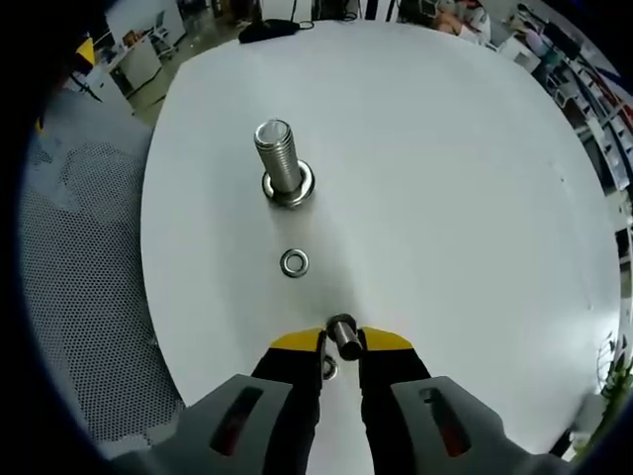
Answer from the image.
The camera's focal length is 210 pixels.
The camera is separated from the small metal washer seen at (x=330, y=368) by 126 millimeters.
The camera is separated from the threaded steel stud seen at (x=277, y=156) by 99 millimeters.
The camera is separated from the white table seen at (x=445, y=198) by 162 millimeters.
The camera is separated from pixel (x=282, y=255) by 145 millimeters.
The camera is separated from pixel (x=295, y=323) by 135 millimeters.
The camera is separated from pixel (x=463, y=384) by 122 millimeters.
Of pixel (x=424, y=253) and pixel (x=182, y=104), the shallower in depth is pixel (x=424, y=253).
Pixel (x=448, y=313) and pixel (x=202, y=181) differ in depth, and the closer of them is pixel (x=448, y=313).
